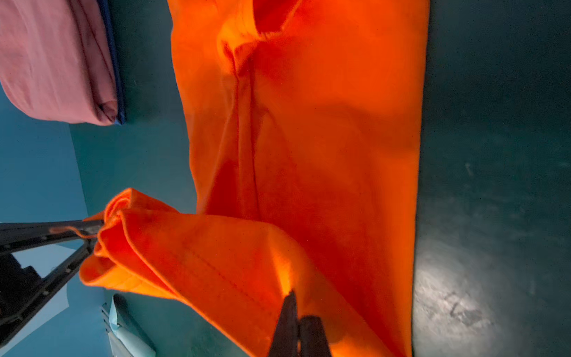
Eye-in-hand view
The distance between the lens and the spot at (534,30) is 9.6 cm.
The camera's distance to the spot at (71,46) comes out to 28.6 cm.
The z-distance from the camera to the spot at (42,178) is 51.8 cm.
Relative to the camera, the spot at (548,173) sits at a depth of 10.3 cm.
From the viewpoint of this photo, the spot at (165,272) is 12.1 cm away.
